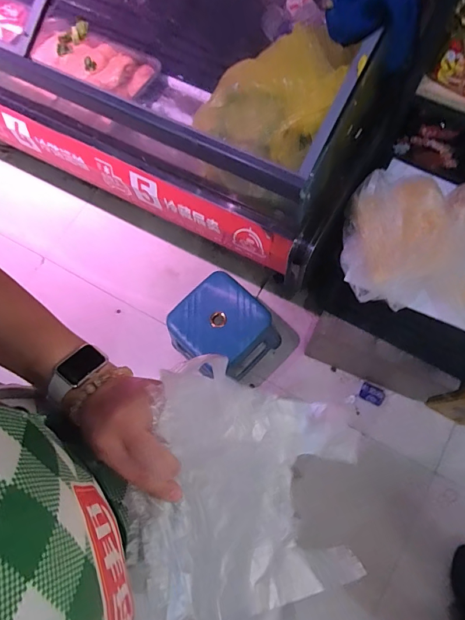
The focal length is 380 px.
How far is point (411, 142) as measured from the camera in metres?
0.883

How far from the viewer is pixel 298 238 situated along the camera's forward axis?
2.390ft

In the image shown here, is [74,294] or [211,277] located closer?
[211,277]

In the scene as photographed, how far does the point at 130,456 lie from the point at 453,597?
1.328 metres

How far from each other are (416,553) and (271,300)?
0.933 m

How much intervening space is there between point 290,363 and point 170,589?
1033 mm

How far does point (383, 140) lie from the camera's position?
82.0 centimetres

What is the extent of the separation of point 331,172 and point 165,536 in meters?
0.720

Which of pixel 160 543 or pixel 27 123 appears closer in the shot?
pixel 160 543

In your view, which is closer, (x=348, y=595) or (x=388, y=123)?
(x=388, y=123)

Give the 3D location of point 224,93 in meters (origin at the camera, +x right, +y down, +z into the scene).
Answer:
(-0.014, -0.430, 0.801)

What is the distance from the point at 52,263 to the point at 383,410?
4.459 feet

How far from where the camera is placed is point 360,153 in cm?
79.9

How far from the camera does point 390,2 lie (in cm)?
62.4

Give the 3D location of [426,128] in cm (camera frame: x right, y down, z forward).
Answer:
(43.2, -39.6, 85.4)

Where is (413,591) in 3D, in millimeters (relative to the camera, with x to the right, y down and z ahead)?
(543, 843, 1049)

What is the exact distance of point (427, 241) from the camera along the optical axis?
76.1cm

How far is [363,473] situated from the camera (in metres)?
1.196

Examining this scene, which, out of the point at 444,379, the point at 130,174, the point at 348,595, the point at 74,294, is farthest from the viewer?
the point at 74,294

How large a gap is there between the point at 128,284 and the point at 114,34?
742mm

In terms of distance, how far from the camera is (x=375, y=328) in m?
0.994

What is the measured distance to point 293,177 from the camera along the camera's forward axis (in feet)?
2.123

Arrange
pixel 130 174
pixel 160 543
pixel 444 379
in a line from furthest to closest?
pixel 444 379
pixel 130 174
pixel 160 543
